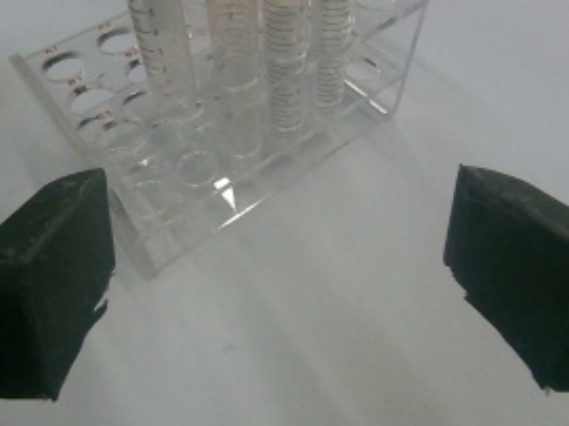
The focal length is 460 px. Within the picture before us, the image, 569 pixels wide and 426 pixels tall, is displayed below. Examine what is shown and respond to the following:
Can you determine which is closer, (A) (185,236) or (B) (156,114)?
(B) (156,114)

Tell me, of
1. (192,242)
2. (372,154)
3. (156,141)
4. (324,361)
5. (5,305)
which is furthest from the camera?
(372,154)

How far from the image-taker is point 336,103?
21.3cm

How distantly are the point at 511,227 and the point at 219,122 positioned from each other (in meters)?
0.109

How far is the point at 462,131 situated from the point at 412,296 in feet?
0.329

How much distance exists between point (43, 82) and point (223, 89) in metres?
0.068

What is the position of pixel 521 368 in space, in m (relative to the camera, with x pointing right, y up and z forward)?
(0.088, -0.058, 0.179)

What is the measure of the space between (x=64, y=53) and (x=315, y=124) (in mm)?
113

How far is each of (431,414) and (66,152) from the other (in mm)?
209

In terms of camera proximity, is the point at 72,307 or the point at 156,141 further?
the point at 156,141

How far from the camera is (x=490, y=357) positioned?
0.180 meters

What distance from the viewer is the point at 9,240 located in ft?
0.220

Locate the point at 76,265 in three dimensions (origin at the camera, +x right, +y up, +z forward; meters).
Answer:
(-0.037, -0.009, 0.078)

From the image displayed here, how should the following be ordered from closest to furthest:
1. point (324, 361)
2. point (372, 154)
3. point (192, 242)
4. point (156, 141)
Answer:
point (156, 141), point (324, 361), point (192, 242), point (372, 154)

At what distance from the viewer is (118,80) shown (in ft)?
0.544

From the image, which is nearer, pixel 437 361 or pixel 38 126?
pixel 437 361

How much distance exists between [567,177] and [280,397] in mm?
171

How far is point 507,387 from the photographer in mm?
175

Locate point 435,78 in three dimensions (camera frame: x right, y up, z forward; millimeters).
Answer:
(86, 77, 266)

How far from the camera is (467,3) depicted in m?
0.306

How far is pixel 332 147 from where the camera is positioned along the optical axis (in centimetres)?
23.6

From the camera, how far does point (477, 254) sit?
0.093m

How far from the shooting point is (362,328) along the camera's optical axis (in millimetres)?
186
